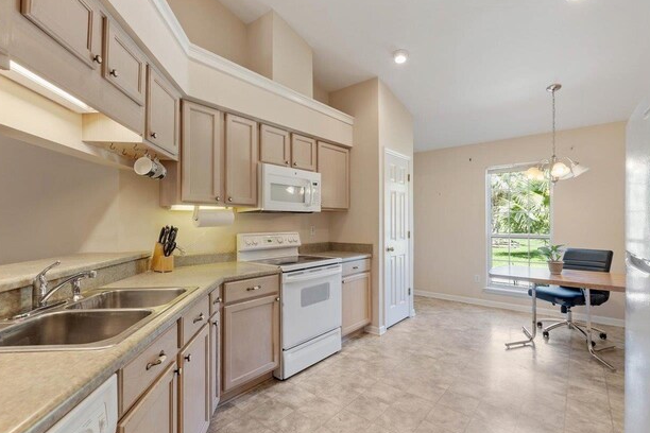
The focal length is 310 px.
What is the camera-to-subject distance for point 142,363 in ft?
3.64

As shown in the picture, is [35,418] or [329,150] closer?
[35,418]

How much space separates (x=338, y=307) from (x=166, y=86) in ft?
7.70

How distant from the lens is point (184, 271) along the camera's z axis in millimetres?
2343

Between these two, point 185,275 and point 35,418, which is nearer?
point 35,418

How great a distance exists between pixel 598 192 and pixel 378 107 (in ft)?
9.68

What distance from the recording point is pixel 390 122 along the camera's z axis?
3.87m

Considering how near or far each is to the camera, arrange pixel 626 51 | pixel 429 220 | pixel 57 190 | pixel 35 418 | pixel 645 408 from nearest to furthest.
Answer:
pixel 35 418 → pixel 645 408 → pixel 57 190 → pixel 626 51 → pixel 429 220

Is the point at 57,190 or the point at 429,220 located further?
the point at 429,220

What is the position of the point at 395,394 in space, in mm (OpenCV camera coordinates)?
(531, 1336, 2368)

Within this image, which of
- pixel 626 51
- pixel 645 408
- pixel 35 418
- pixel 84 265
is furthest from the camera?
pixel 626 51

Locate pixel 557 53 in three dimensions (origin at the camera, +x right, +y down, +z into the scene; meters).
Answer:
(2.17, -1.52, 2.90)

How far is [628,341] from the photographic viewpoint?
1397 millimetres

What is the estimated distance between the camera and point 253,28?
10.5 feet

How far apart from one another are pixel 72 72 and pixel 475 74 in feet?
11.6

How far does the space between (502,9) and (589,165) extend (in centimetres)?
259

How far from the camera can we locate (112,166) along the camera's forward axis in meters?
2.20

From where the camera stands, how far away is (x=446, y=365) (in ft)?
9.30

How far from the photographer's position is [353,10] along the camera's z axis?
9.11 ft

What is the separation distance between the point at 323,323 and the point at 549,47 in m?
3.27

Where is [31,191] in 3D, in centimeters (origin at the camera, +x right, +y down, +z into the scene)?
(-180, -15, 192)

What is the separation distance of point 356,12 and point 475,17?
103 cm

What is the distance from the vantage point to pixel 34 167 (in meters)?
1.92
